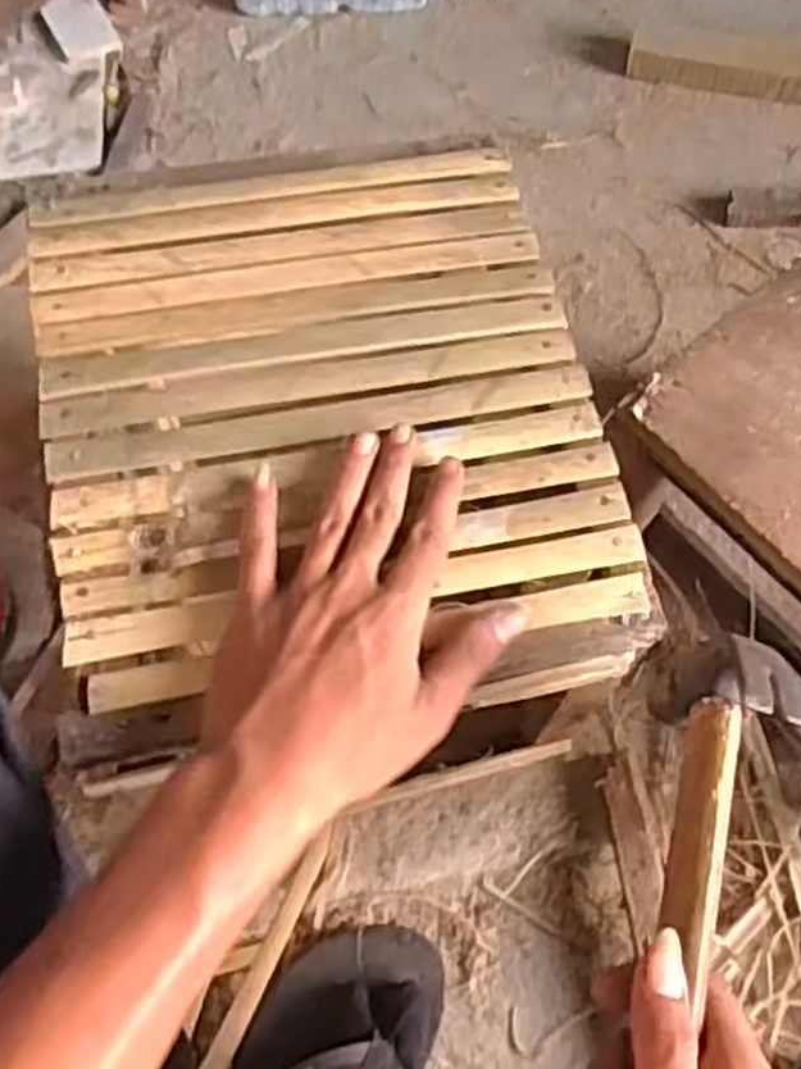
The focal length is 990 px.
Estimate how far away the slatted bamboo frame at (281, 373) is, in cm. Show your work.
Endpoints: (42, 460), (619, 464)
True size ≈ 28.9 cm
Apparent size = √((619 - 42)² + (464 - 460)²) = 577 px
Distance = focal length · true size / apparent size = 990 · 28.9 / 577 = 49.6 cm
